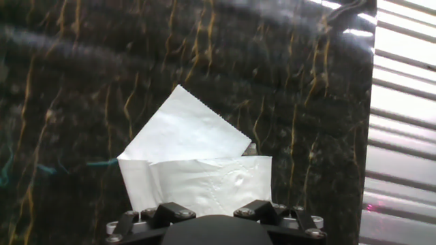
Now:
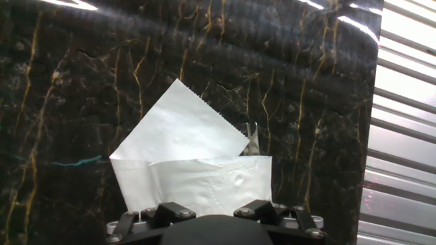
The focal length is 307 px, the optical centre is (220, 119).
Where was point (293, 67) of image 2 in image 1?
[283, 92]
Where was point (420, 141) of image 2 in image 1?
[422, 161]
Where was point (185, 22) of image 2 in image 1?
[173, 56]
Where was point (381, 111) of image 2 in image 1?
[378, 131]
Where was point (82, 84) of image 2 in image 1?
[74, 121]
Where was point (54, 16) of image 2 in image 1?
[45, 59]
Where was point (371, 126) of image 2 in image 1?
[368, 147]
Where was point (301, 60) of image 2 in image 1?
[291, 85]
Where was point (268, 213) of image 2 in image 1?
on the gripper
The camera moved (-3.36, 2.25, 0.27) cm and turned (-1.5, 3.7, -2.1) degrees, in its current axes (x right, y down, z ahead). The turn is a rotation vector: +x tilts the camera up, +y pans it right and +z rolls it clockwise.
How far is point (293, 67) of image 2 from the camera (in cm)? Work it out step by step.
Match in image 1: (283, 92)
Lens distortion: small
Corrected for the turn = (283, 92) rotated by (1.5, -3.7, 2.1) degrees = (264, 86)
Disparity in x = 264 - 293 = -29 px
Pixels from centre = 264 - 220 = 44 px
Depth = (focal length * move right - pixels from centre * move ahead) / disparity = (307 * (-3.36) - 44 * 0.27) / (-29) = (-1031.52 - 11.88) / (-29) = -1043.4 / (-29) = 36.0 cm
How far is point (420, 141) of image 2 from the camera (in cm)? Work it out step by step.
Match in image 1: (422, 161)
Lens distortion: small
Corrected for the turn = (422, 161) rotated by (1.5, -3.7, 2.1) degrees = (393, 158)
Disparity in x = 393 - 420 = -27 px
Pixels from centre = 393 - 220 = 173 px
Depth = (focal length * move right - pixels from centre * move ahead) / disparity = (307 * (-3.36) - 173 * 0.27) / (-27) = (-1031.52 - 46.71) / (-27) = -1078.23 / (-27) = 39.9 cm
